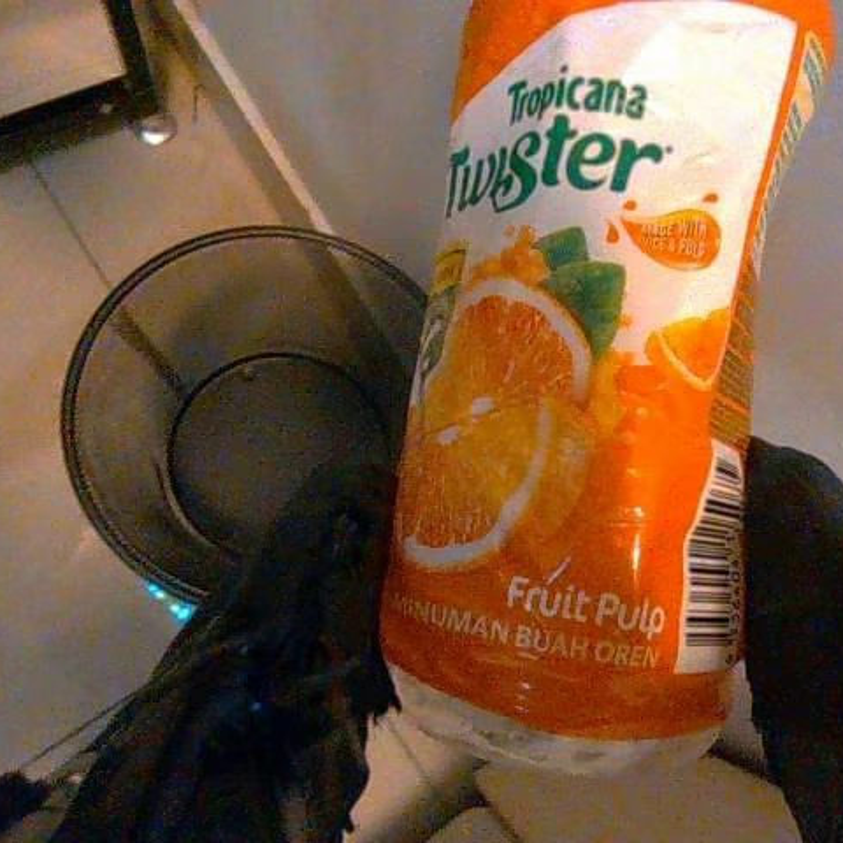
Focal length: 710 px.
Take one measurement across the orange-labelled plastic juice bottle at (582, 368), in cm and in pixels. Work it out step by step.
Real span: about 4.0 cm
Endpoints: (421, 344), (749, 393)
Span in pixels = sqrt((749 - 421)^2 + (393 - 344)^2) = 332 px
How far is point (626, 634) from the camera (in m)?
0.073
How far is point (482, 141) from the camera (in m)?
0.087
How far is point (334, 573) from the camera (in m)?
0.074
